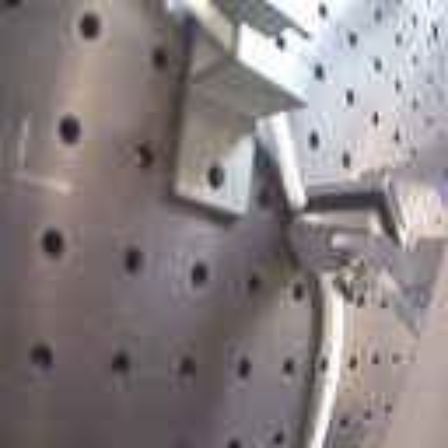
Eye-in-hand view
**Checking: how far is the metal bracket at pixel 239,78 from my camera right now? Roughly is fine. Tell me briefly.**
Depth: 104 mm.

